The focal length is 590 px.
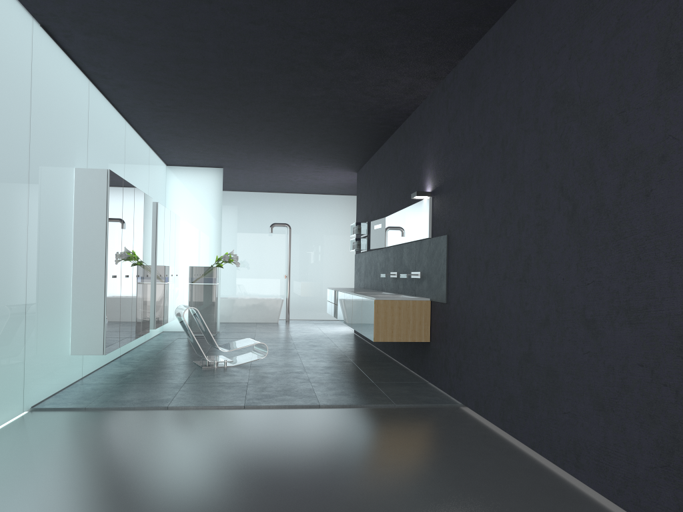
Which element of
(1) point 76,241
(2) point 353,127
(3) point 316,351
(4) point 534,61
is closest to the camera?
(4) point 534,61

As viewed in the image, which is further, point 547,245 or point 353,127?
point 353,127

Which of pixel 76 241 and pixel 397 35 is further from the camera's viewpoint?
pixel 76 241

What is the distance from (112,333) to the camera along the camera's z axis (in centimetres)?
732

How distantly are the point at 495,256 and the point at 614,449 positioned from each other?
2.27m

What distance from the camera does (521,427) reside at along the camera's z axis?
4.89 metres

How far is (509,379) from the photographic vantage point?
5.14 m

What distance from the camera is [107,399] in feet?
20.6

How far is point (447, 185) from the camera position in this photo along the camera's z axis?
699 centimetres

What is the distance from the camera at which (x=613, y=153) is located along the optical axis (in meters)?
3.66

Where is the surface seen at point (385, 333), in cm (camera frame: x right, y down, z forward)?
(56, 82, 749)

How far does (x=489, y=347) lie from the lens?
562cm

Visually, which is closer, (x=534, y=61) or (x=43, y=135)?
(x=534, y=61)

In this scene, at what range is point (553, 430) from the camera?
4.34 meters

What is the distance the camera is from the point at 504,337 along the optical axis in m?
5.27

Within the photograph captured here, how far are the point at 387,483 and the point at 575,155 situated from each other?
2597 millimetres

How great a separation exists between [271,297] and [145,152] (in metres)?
7.28

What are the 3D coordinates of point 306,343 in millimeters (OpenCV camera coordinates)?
(-696, 1474, 11755)

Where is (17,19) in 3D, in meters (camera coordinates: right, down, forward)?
(-2.92, -2.25, 5.32)

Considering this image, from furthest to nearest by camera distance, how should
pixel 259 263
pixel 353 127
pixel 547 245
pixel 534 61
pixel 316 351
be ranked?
pixel 259 263 > pixel 316 351 > pixel 353 127 > pixel 534 61 > pixel 547 245

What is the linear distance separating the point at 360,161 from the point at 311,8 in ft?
23.5

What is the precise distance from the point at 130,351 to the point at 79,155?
13.1 ft

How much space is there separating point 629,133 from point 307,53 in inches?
155
